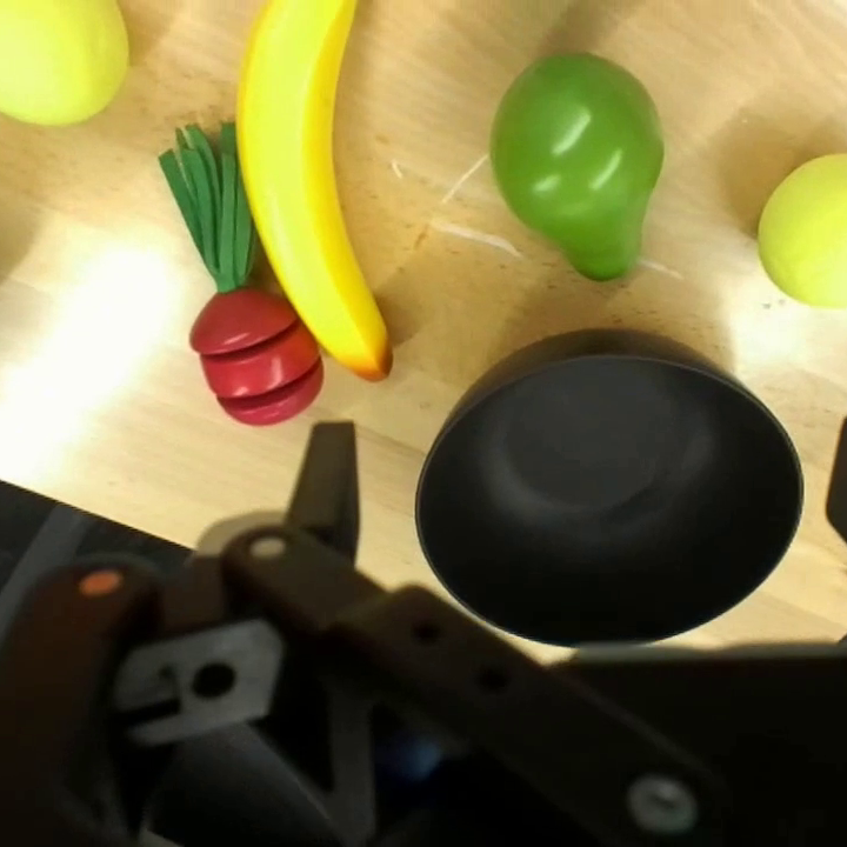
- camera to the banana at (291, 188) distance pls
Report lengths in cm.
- 32.9 cm
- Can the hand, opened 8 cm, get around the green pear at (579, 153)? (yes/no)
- yes
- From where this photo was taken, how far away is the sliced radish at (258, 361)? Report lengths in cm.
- 36.4 cm
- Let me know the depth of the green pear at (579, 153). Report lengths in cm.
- 28.9 cm
